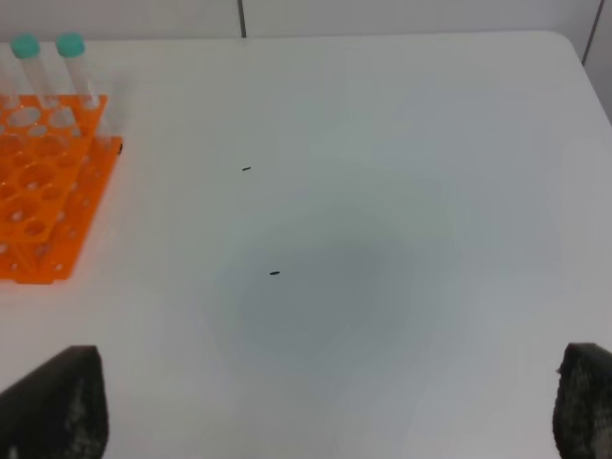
* **3D dist point <228, 431> to the rack at <38, 193> (cm):** 23.2
* **front-most of point <248, 242>, point <529, 128>:** point <248, 242>
* **point <392, 264> depth (cm):** 47.5
* **range offset point <295, 218> behind point <513, 413> (cm):** 11.6
* **the rack at <38, 193> depth estimate (cm):** 46.2
